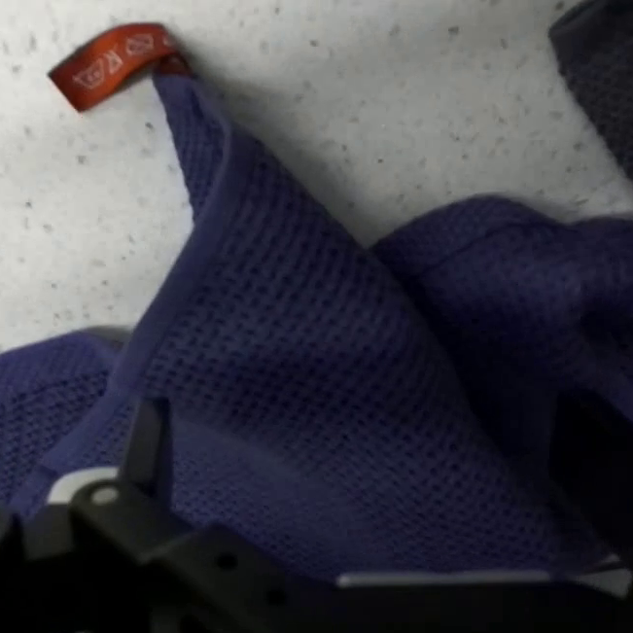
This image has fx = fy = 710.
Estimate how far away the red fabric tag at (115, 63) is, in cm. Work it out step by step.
Physical size ≈ 3.3 cm
Edge pixels: (55, 85), (176, 42)
Apparent size = sqrt((176 - 55)^2 + (85 - 42)^2) = 128 px
Distance = focal length * physical size / apparent size = 710 * 3.3 / 128 = 18.3 cm
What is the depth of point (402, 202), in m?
0.202
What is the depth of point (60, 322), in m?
0.228
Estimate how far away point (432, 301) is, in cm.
20.0
